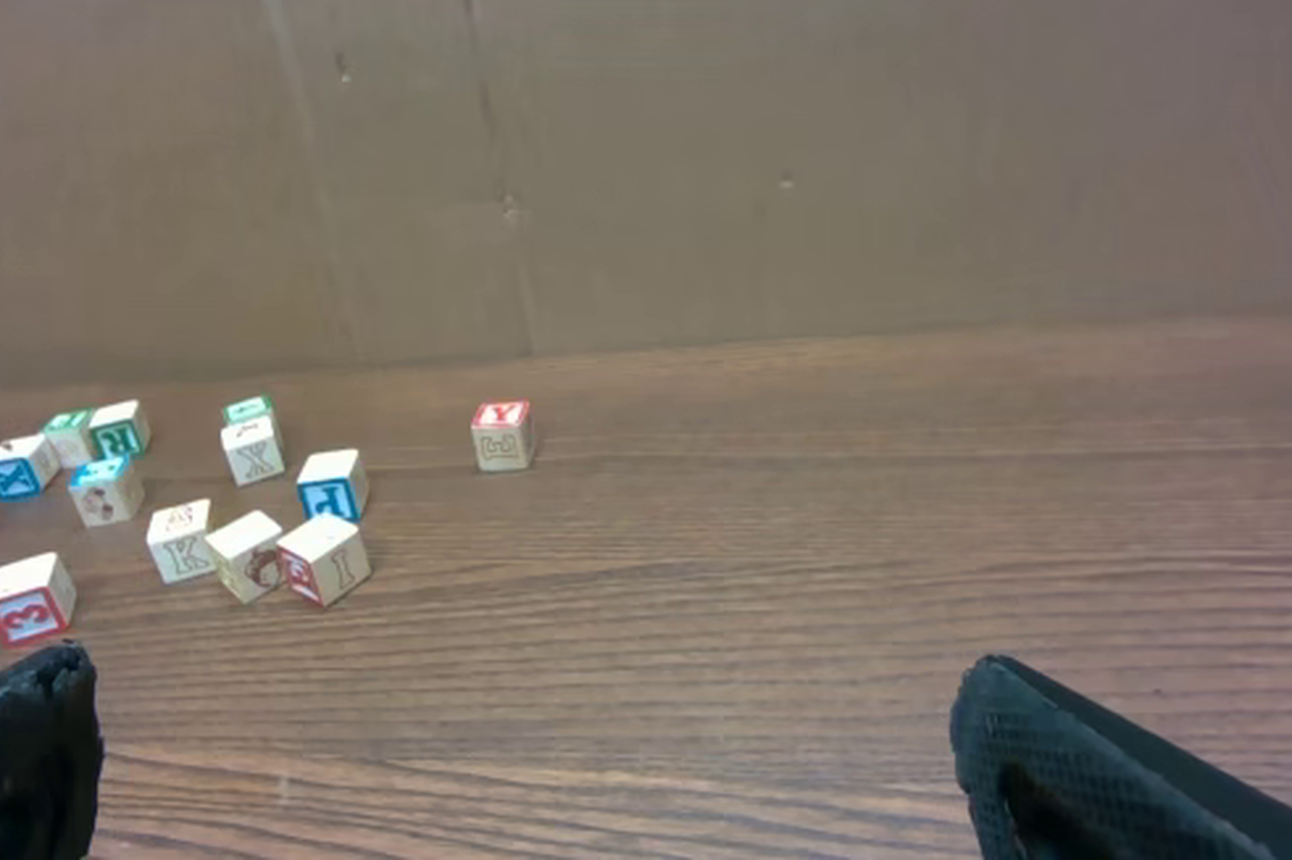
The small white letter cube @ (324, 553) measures 0.041 metres across.
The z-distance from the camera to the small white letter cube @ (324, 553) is 0.410 metres.
